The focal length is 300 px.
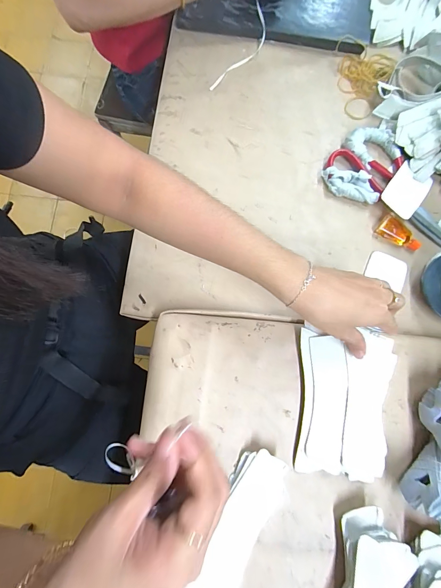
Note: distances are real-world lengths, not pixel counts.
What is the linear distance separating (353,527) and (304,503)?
5.1 cm

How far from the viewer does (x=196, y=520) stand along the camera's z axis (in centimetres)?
16.5

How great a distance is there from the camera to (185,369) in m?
0.362

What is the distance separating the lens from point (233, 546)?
1.064 ft

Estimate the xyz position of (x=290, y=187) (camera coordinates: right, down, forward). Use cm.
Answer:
(10.4, -15.9, 44.6)

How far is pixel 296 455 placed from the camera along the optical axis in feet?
1.121

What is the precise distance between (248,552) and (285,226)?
400 mm

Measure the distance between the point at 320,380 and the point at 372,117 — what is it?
408mm

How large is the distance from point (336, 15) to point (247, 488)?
695mm

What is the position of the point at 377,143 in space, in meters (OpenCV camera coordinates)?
(0.238, -0.229, 0.454)

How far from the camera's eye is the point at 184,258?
425 millimetres

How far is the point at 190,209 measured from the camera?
0.292 meters

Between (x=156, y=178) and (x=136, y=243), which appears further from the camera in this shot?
(x=136, y=243)

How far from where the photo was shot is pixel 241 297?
1.351 ft

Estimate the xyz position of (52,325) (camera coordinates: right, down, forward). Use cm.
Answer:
(-19.4, 3.6, 34.6)

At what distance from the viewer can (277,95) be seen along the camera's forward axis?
0.472 metres

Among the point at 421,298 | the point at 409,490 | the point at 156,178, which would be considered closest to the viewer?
the point at 156,178

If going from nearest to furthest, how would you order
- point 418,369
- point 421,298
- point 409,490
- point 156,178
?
point 156,178 < point 409,490 < point 418,369 < point 421,298

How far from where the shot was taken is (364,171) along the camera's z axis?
0.426m

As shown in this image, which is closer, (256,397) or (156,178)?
(156,178)

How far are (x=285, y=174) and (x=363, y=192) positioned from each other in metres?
0.114

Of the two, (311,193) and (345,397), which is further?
(311,193)

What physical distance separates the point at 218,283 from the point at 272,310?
8.4 cm
